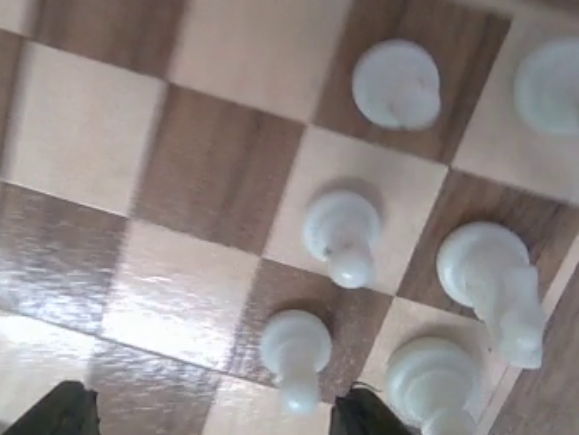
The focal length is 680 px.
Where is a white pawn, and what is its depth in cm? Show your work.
Pixel: (296, 349)
Opposite edges: (259, 348), (325, 367)
Apparent span = √((325 − 259)² + (367 − 348)²) = 69 px
True span ≈ 1.5 cm
Distance from the camera = focal length × true span ÷ apparent span = 680 × 1.5 ÷ 69 = 14.8 cm
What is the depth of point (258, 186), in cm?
14.0
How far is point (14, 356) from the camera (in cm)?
15.7
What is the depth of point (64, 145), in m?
0.140
